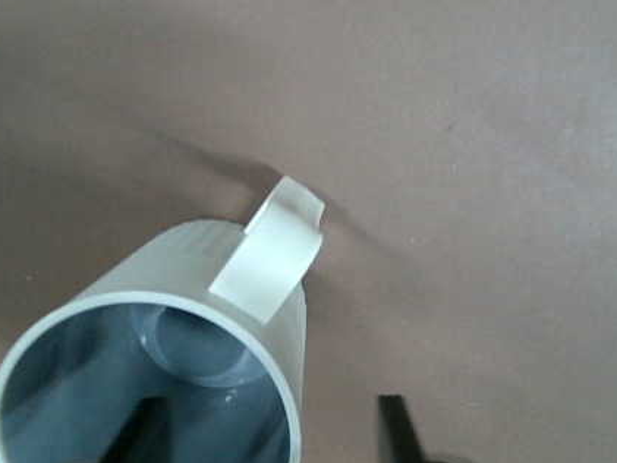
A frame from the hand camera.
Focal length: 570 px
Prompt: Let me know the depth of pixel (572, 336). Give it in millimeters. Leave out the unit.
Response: 235

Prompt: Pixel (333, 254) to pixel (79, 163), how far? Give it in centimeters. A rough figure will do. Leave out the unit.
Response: 11

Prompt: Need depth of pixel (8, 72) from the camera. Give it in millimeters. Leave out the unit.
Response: 216

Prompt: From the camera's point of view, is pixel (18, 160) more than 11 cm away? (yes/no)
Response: yes

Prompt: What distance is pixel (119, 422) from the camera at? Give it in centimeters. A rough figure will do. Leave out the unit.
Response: 19

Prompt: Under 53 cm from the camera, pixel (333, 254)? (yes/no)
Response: yes

